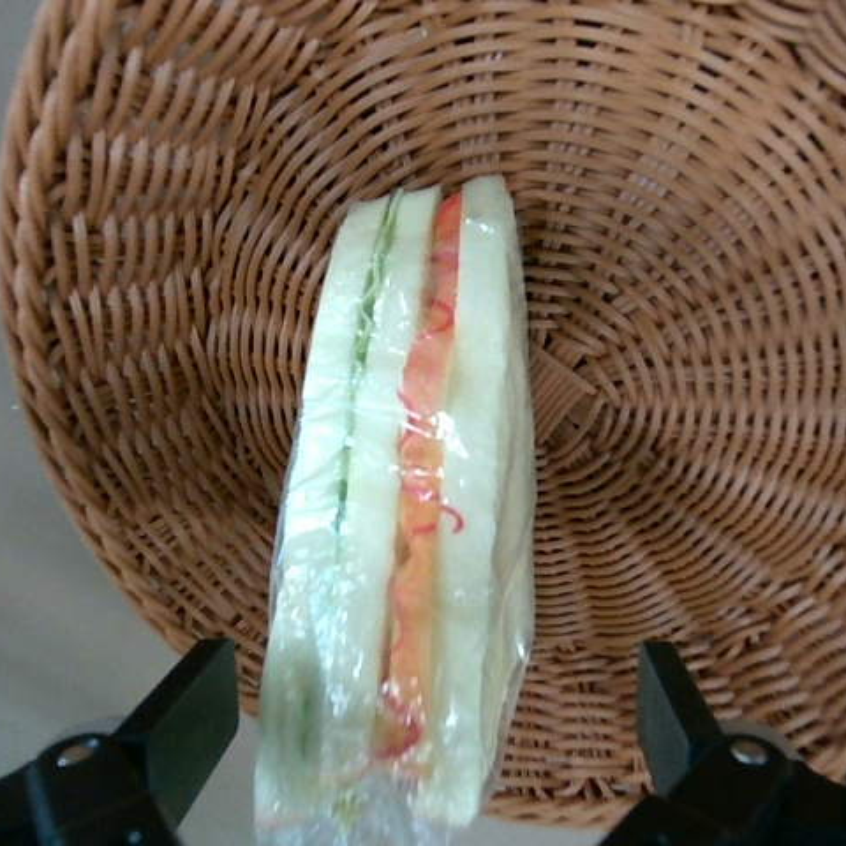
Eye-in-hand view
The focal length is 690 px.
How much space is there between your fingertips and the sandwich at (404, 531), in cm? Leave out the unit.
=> 3.6
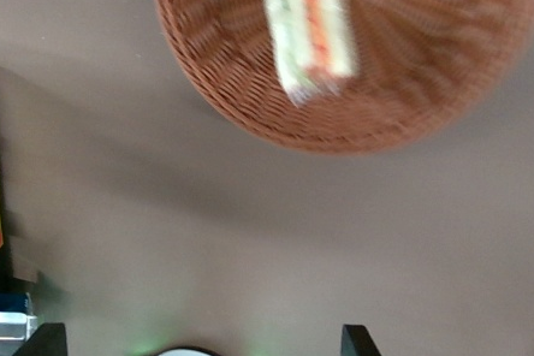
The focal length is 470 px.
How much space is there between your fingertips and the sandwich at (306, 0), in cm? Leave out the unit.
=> 25.1
